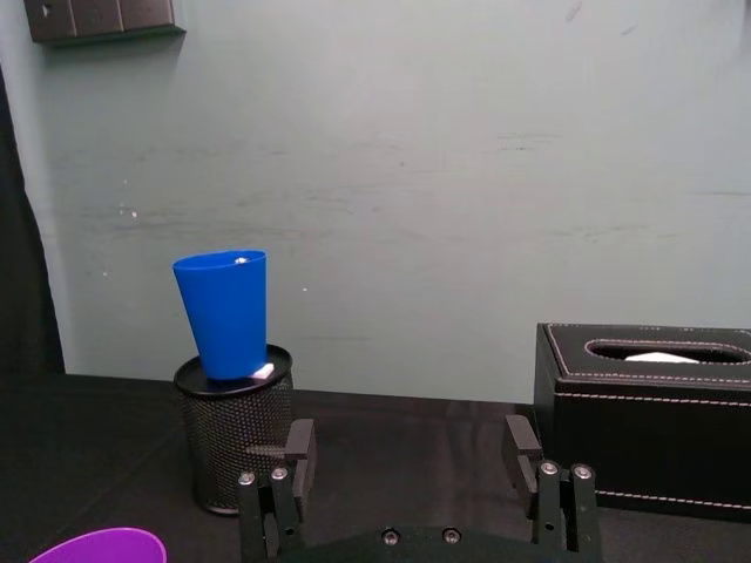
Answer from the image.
Query: how long is the blue cup near (223, 284) actually, not in the image
Measure in centimeters. Reply in plain English.
Result: The real-world length of the blue cup near (223, 284) comes to approximately 9.3cm.
Query: How do the purple cup near (115, 544) and the blue cup near (223, 284) compare, which is closer to the camera? Reply in plain English.
Result: Between the purple cup near (115, 544) and the blue cup near (223, 284), the one closer to the camera is the purple cup.
Query: Estimate the blue cup near (223, 284)'s real width, not how big it looks in the image. Measure in centimeters. Reply in plain English.
Result: The blue cup near (223, 284) measures 5.1cm across.
Query: What is the true 3D distance from the purple cup near (115, 544) to the blue cup near (223, 284)? Measure in centimeters. Reply in plain English.
Result: The distance of the purple cup near (115, 544) from the blue cup near (223, 284) is about 14.6cm.
